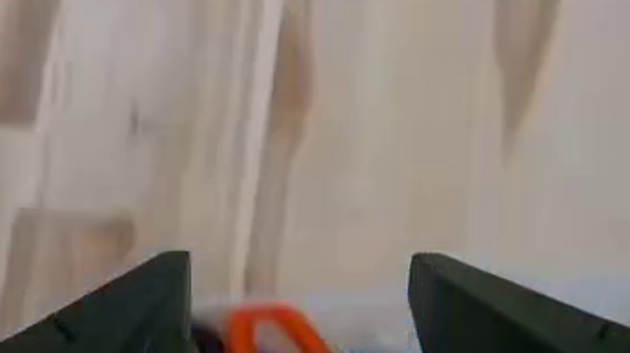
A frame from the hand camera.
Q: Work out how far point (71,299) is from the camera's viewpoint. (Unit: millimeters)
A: ~241 millimeters
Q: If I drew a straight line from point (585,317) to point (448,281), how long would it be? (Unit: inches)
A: ~0.8 inches
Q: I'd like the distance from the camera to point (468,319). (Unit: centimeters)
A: ~8.8 centimeters
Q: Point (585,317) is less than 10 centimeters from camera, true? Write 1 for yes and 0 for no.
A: 1
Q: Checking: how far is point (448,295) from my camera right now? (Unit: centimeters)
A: ~9.4 centimeters
